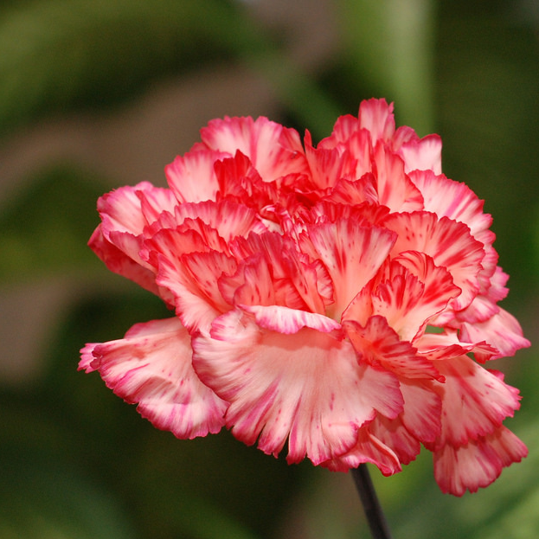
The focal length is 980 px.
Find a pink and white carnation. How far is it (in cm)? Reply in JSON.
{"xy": [316, 301], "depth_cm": 14.7}
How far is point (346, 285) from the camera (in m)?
0.15
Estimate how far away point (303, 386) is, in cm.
14.2
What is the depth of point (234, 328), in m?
0.14
